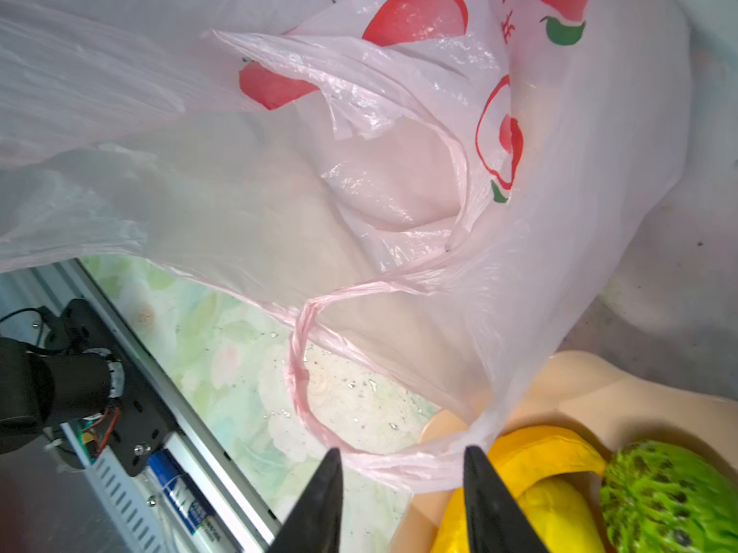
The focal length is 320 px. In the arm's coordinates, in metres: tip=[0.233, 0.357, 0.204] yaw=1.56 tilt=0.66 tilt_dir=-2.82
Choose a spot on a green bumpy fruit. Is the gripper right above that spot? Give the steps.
Green bumpy fruit: at (673, 506)
Going straight down, the gripper lands at: (448, 373)
Gap right in the image ≈ 0.122 m
Gap up in the image ≈ -0.050 m
Image right, in the arm's axes = (cos(yaw), sin(yaw)) = (cos(1.56), sin(1.56)) = (0.011, 1.000)
Image up, in the arm's axes = (-sin(yaw), cos(yaw)) = (-1.000, 0.011)
Move = gap right · image right + gap up · image up = 0.122 · (0.011, 1.000) + (-0.050) · (-1.000, 0.011) = (0.051, 0.121) m
Goal = tip + move = (0.233, 0.357) + (0.051, 0.121) = (0.284, 0.478) m
Length of the move = √(0.051² + 0.121²) = 0.131 m
Lined up (within 0.02 m)? 0.131 ≥ 0.02, so no
